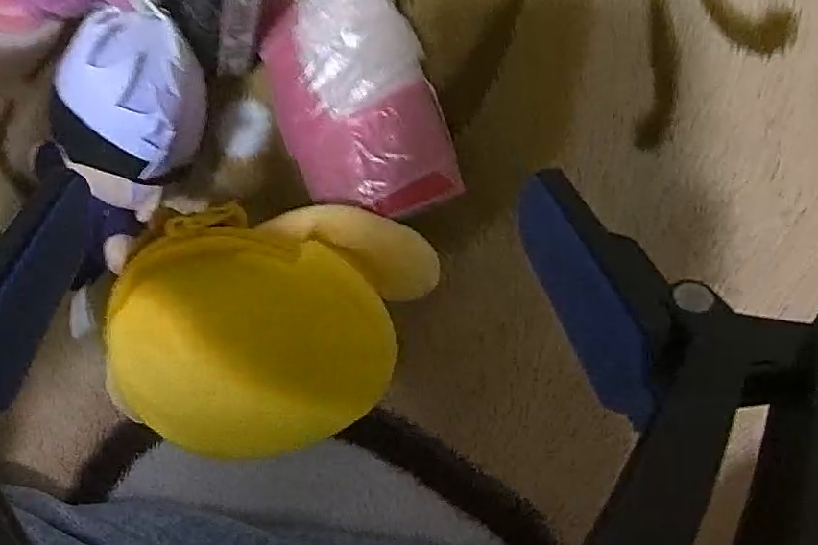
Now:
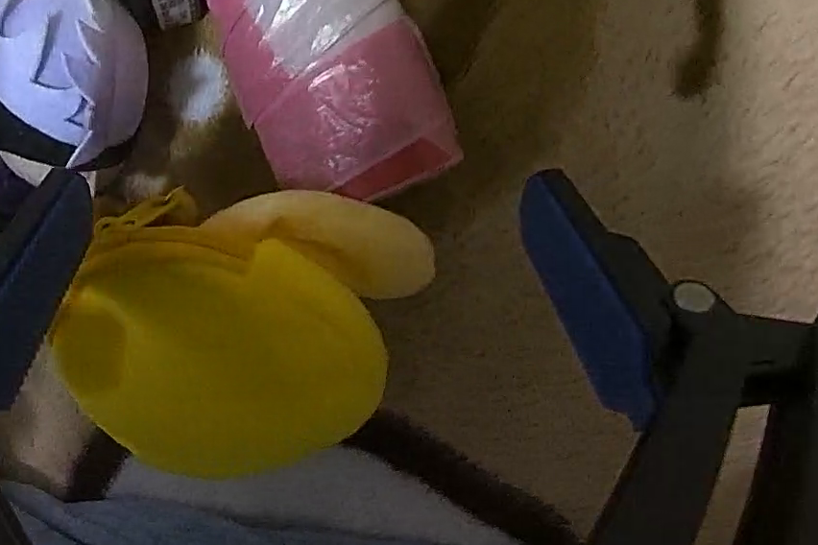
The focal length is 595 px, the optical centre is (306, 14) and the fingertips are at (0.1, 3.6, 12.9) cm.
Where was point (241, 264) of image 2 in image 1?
[291, 257]
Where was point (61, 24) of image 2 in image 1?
[148, 61]
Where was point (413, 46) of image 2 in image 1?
[430, 101]
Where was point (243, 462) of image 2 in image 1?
[266, 445]
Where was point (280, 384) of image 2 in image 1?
[311, 359]
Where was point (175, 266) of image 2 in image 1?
[235, 258]
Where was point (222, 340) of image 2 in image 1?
[269, 317]
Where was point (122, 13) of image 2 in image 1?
[194, 58]
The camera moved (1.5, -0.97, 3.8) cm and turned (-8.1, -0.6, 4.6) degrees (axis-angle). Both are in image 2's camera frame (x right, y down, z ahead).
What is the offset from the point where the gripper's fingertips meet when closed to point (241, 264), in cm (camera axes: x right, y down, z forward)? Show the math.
Same point in image 1: (291, 257)
Lens distortion: large, but it has little effect on this depth
With the camera's turn undone = (291, 257) rotated by (8.1, 0.6, -4.6) degrees = (313, 164)
Disparity in y = 164 - 264 = -100 px
Pixels from centre = 164 - 14 = 150 px
Depth = (focal length * move down - pixels from centre * move ahead) / disparity = (595 * (-0.97) - 150 * 3.8) / (-100) = (-577.15 - 570) / (-100) = -1147.15 / (-100) = 11.5 cm
Right of the camera ~ -1.4 cm
Down from the camera ~ 5.2 cm
Offset = (right, down, depth) - fingertips = (-1.4, 5.2, 11.5) - (0.1, 3.6, 12.9) = (-1.5, 1.6, -1.4) cm
Would closing now pinch that exact spot? maybe
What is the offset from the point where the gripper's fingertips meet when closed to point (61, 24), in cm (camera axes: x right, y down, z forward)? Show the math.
Same point in image 1: (148, 61)
Lens distortion: too large to triangulate
Estimated depth ~ 14.0 cm
Right of the camera ~ -6.1 cm
Down from the camera ~ 0.3 cm
Offset = (right, down, depth) - fingertips = (-6.1, 0.3, 14.0) - (0.1, 3.6, 12.9) = (-6.2, -3.3, 1.1) cm
Would closing now pinch that exact spot? no
